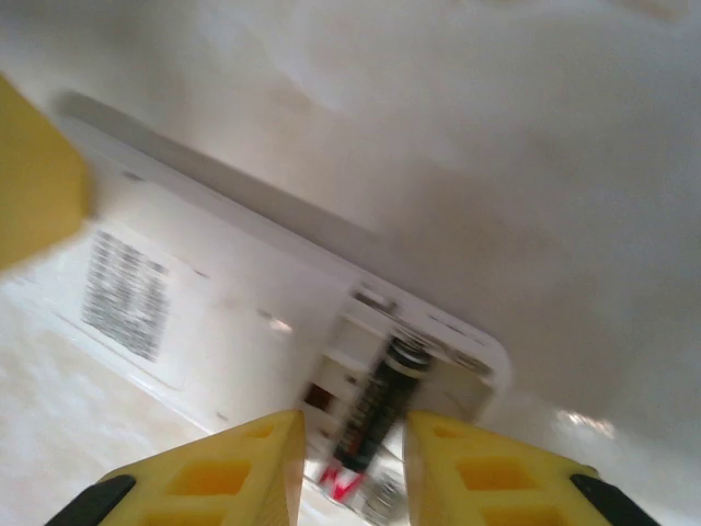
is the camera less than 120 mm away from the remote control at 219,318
yes
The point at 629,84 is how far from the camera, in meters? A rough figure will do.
0.07 m, roughly.
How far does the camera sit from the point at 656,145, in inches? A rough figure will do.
Maybe 3 in.
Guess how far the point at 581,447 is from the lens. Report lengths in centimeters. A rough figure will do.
That's 9 cm.
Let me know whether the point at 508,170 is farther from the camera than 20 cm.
no
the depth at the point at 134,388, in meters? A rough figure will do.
0.13 m.
